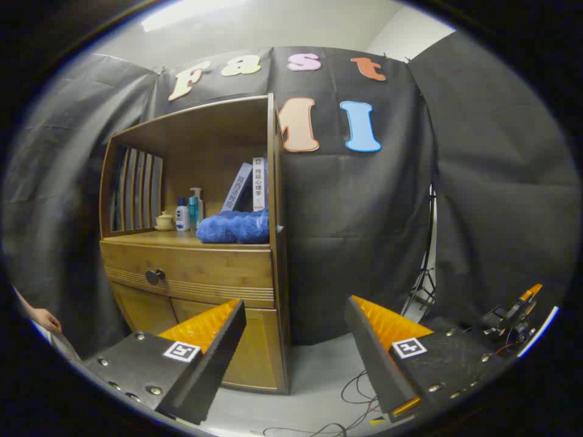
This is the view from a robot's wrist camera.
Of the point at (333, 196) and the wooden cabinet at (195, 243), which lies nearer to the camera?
wooden cabinet at (195, 243)
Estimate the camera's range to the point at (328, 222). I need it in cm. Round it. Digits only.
80
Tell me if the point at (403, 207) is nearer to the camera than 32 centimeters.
No
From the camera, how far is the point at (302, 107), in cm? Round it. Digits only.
77
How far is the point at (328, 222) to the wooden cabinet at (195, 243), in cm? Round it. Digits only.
53
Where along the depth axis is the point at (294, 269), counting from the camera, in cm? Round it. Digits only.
81
